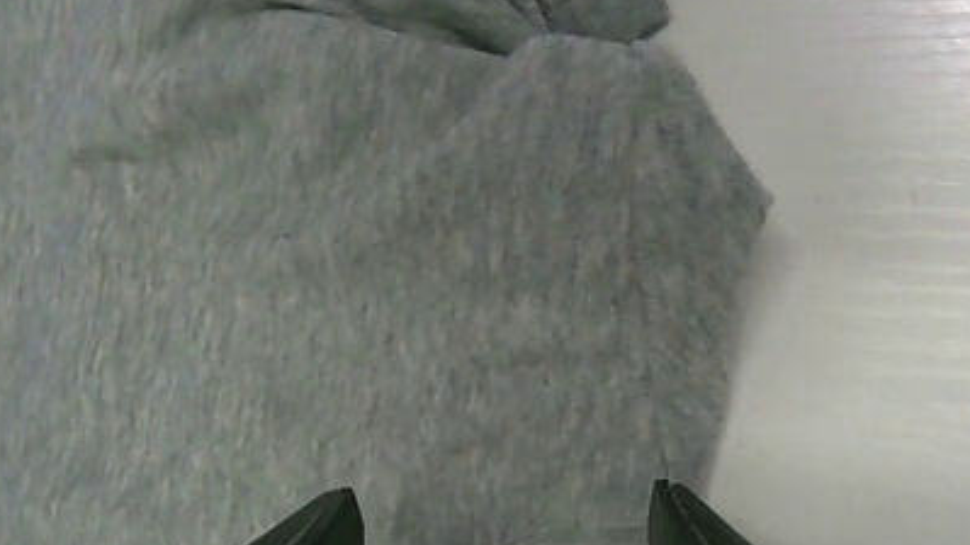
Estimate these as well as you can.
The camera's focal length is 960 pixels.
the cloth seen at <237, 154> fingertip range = 8.6 cm
